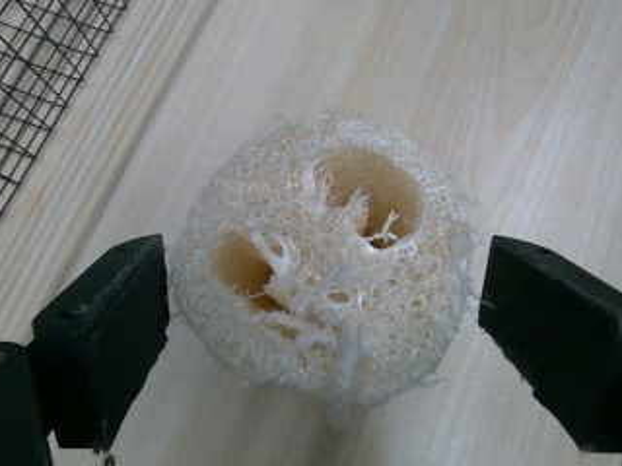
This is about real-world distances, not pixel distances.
Compute the norm of the vector from the spot at [587, 358] to the spot at [518, 214]. Round it.
Answer: Approximately 11 cm
How much distance separates the camera from the spot at [587, 358]? Round it.
Answer: Approximately 7 cm
Quick one: the spot at [362, 432] nearer the lens than the spot at [47, 90]?
Answer: Yes
depth from camera for the spot at [43, 179]
Round it.
Answer: Approximately 17 cm
Depth estimate for the spot at [494, 437], please. Round it.
Answer: Approximately 15 cm
